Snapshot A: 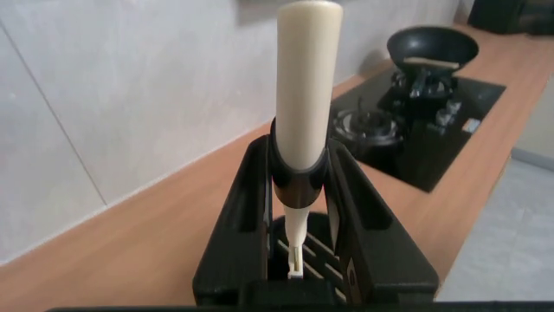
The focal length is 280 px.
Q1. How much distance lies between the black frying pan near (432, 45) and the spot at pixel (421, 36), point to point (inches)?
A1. 1.8in

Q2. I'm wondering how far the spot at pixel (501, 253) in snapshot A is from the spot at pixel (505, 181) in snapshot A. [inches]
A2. 19.5in

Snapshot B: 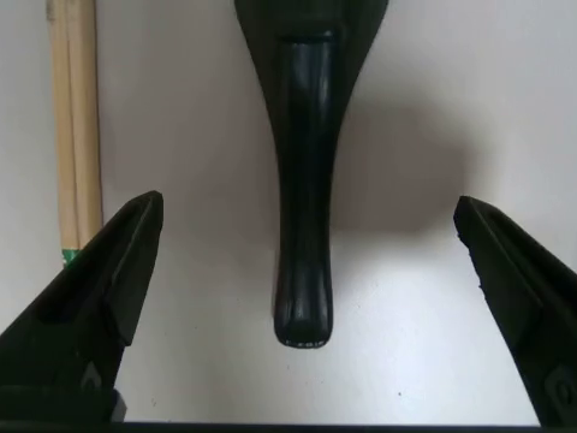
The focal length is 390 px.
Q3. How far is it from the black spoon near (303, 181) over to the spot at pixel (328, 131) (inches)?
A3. 0.7in

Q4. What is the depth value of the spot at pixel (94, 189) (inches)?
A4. 5.7in

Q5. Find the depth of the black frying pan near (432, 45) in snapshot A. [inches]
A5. 35.3in

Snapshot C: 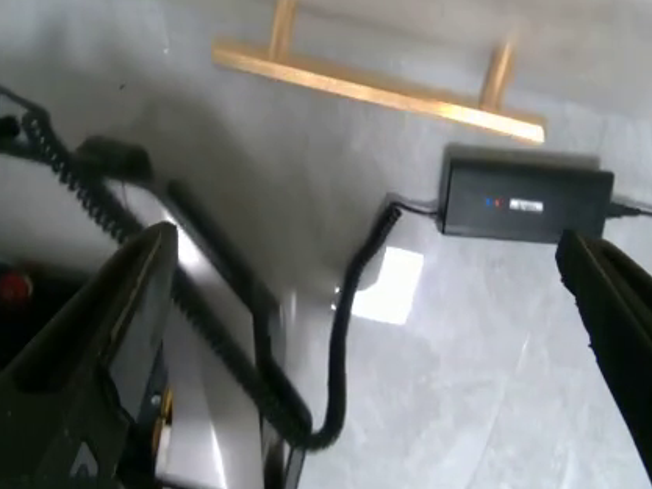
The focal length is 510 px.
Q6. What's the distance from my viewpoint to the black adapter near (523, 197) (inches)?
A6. 26.5in

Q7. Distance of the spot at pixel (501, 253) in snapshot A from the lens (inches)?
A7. 52.4in

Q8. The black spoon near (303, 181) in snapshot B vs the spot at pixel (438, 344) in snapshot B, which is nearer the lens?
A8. The black spoon near (303, 181) in snapshot B

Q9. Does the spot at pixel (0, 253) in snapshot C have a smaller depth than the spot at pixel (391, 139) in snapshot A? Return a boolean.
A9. True

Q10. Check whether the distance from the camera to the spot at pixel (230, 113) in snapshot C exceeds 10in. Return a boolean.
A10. True

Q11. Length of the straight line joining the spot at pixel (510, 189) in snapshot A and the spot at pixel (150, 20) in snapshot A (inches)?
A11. 76.1in

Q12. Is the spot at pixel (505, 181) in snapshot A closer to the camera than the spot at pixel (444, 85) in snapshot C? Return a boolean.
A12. False

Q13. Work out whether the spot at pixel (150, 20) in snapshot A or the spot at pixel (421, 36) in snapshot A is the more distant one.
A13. The spot at pixel (421, 36) in snapshot A

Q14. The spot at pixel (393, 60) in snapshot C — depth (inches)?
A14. 25.5in

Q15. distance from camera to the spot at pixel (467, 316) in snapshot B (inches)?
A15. 6.3in

